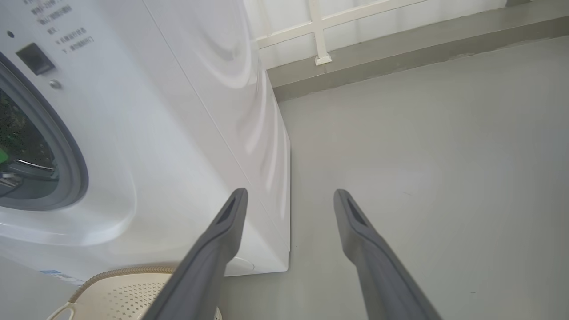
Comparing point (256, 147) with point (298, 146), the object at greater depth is point (298, 146).
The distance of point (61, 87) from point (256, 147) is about 259 mm.
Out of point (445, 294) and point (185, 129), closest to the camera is point (185, 129).
